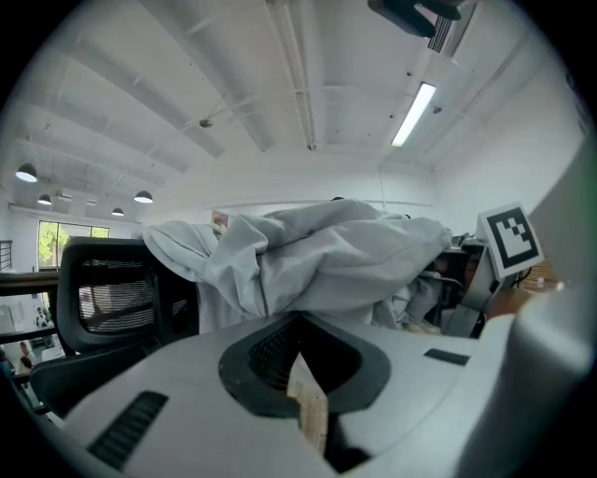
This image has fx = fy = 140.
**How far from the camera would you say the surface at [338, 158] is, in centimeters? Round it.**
281cm

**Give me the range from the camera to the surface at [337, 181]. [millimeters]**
2829mm

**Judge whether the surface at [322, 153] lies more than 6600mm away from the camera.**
no

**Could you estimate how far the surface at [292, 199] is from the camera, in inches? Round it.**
120in

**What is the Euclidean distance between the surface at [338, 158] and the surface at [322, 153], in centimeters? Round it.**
38cm

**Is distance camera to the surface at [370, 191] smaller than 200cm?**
no

